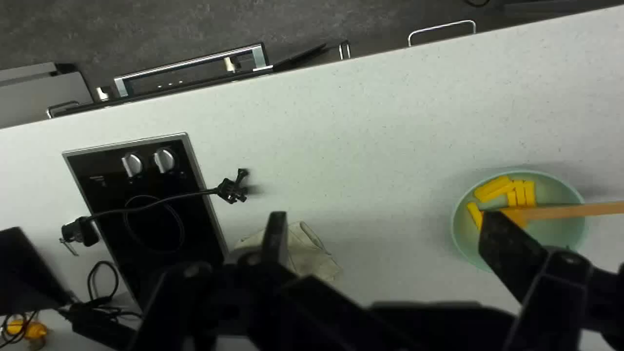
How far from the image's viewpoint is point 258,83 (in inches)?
22.83

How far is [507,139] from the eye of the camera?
524 millimetres

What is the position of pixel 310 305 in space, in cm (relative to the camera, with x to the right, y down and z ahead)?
(-0.1, 3.2, 8.7)

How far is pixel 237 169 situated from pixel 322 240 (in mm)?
205

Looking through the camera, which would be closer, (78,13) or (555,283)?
(555,283)

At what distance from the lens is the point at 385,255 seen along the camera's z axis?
2.144 feet

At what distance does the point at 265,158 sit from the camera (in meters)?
0.631

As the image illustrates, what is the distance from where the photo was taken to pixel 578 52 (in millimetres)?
461

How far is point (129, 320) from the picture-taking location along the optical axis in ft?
2.971

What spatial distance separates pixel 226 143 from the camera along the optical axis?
636mm

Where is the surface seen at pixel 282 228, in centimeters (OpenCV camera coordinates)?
(-1.2, 2.0, 13.9)

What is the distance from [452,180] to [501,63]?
0.183 metres

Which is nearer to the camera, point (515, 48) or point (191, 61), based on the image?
point (515, 48)

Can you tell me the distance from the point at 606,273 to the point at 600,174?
0.512m

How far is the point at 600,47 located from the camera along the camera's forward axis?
1.491 feet

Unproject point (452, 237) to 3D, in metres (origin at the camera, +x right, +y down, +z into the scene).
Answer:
(0.220, 0.098, 0.568)

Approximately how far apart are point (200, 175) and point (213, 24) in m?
1.055

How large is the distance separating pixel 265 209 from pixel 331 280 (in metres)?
0.188

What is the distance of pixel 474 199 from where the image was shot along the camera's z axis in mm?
567

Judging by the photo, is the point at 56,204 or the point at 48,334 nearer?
the point at 56,204

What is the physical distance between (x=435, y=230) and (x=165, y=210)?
52.4cm

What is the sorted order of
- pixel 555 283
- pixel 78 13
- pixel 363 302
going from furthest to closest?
pixel 78 13
pixel 363 302
pixel 555 283

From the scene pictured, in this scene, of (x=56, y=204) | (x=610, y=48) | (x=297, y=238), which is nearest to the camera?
(x=610, y=48)
